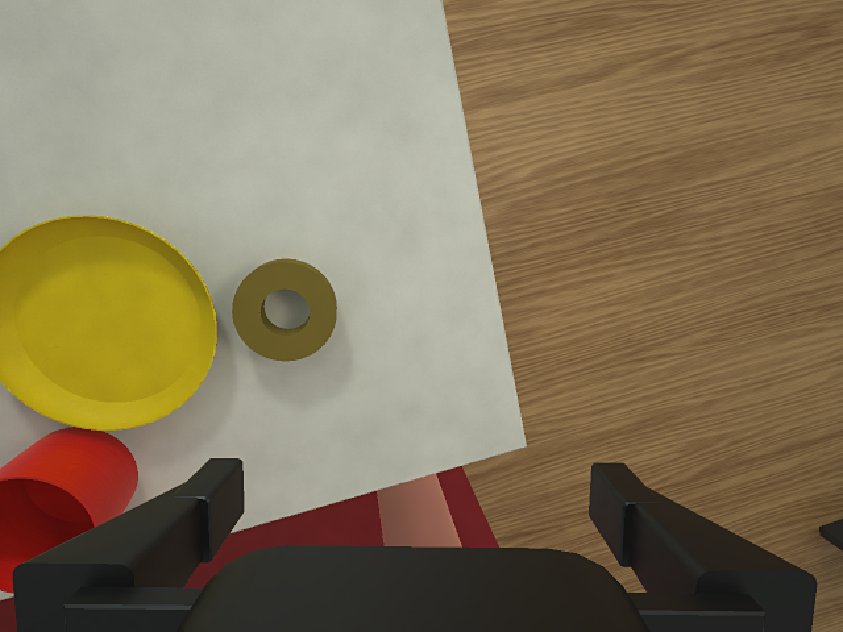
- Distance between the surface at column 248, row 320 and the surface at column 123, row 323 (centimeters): 8.5
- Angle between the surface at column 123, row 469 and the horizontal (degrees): 88
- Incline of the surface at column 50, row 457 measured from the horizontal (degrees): 89
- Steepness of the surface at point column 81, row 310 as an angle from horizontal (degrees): 0
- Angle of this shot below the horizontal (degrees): 74
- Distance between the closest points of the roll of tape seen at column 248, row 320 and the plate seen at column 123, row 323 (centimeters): 1.1
